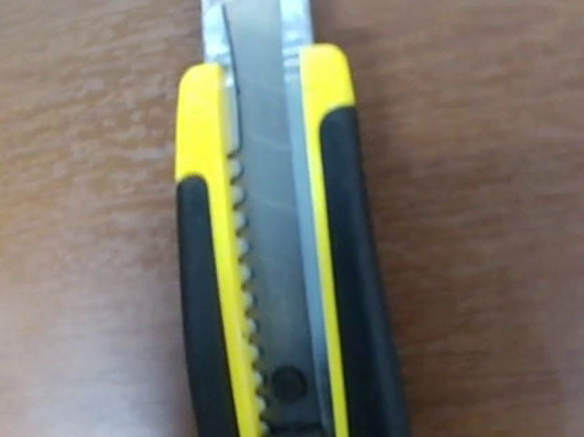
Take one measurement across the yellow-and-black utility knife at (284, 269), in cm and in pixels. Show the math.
Actual span ≈ 2.9 cm
Edge pixels: (181, 281), (376, 260)
Apparent span = √((376 - 181)² + (281 - 260)²) = 196 px
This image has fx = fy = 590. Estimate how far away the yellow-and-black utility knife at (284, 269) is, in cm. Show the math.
Distance = focal length × actual span / apparent span = 590 × 2.9 / 196 = 8.7 cm
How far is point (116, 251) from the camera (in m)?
0.10
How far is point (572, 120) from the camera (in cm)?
9.5
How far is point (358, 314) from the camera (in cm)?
8.1
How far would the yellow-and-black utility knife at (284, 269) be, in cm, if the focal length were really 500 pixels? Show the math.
Distance = focal length × actual span / apparent span = 500 × 2.9 / 196 = 7.4 cm
